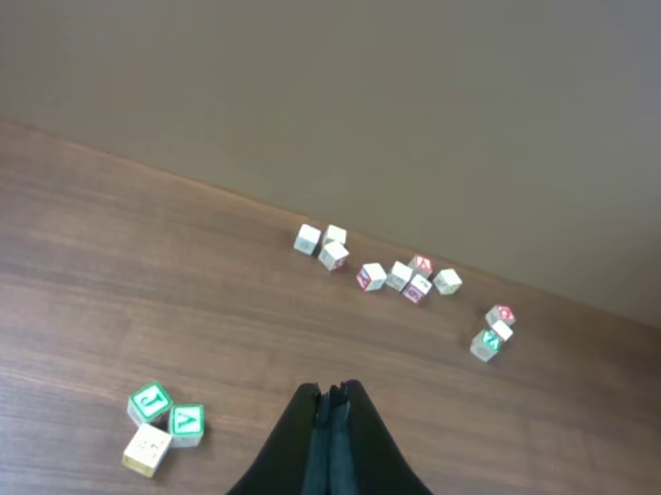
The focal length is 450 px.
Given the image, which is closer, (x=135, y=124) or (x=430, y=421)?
(x=430, y=421)

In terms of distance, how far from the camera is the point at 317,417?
0.265ft

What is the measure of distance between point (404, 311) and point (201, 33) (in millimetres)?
476

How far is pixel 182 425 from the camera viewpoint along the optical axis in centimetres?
42.1

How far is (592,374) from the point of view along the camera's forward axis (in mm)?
748

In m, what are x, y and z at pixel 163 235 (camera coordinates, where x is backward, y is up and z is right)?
(-0.610, 0.016, -0.228)

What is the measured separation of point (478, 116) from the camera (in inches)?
24.57

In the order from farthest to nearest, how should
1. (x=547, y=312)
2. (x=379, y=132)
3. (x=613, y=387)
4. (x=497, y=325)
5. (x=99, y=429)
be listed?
(x=547, y=312)
(x=613, y=387)
(x=497, y=325)
(x=379, y=132)
(x=99, y=429)

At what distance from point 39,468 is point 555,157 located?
72.8 centimetres

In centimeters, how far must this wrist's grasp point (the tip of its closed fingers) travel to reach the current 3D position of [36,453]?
41.7

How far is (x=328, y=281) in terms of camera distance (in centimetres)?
66.5

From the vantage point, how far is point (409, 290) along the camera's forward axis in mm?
696

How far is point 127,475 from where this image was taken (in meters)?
0.402

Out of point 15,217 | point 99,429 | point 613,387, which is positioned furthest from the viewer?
point 613,387

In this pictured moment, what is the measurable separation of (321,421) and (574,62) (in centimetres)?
64.1

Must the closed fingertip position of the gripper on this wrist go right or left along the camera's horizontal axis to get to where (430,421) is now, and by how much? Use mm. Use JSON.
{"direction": "right", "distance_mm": 127}

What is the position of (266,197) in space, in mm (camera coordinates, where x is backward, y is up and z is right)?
(-738, 83, -105)

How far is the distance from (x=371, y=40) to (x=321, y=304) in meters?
0.354

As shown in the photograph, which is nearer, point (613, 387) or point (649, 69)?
point (649, 69)

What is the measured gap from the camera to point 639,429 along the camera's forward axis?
27.39 inches

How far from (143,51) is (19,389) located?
429mm

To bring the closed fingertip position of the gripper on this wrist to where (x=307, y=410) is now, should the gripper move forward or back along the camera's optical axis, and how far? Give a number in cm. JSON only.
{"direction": "back", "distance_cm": 1.7}

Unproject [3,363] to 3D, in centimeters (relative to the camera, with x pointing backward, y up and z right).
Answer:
(-42.7, -11.2, -31.4)

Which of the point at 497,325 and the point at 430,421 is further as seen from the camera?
the point at 497,325

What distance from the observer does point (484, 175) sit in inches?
27.15

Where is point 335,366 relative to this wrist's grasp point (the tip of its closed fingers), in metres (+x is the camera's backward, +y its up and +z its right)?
(-0.473, -0.117, 0.007)

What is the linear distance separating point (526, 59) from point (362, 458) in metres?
0.625
